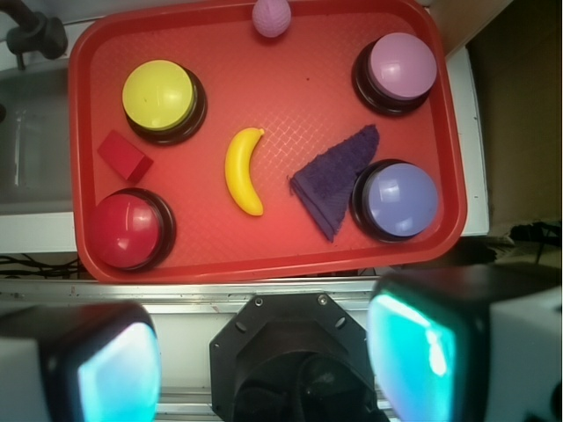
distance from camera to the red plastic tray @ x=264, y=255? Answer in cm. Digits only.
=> 29.3
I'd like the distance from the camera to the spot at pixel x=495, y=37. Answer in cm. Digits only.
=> 27.5
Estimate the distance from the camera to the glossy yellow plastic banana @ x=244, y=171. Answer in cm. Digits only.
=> 27.9
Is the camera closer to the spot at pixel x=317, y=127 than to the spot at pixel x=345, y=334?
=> no
